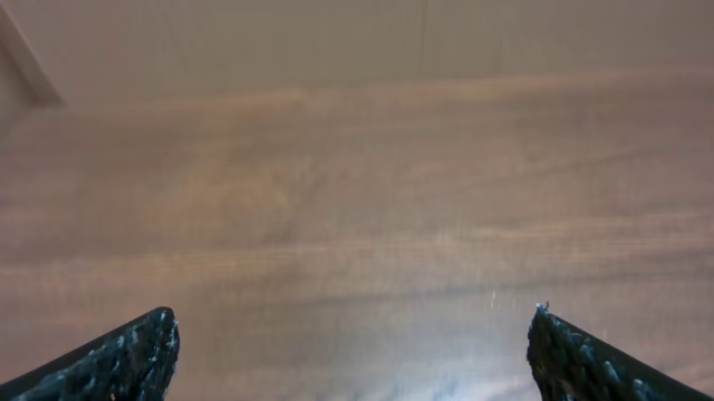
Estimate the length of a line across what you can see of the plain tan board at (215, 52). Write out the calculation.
Real size: about 66.2 cm
Endpoints: (32, 52), (418, 52)
Size in pixels = 418 - 32 = 386 px
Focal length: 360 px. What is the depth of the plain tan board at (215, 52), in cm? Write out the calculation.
Distance = focal length * real size / size in pixels = 360 * 66.2 / 386 = 61.7 cm
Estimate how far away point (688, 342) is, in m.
0.317
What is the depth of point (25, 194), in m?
0.495
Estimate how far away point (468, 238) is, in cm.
40.9
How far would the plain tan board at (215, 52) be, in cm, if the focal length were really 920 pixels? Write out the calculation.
Distance = focal length * real size / size in pixels = 920 * 66.2 / 386 = 157.8 cm
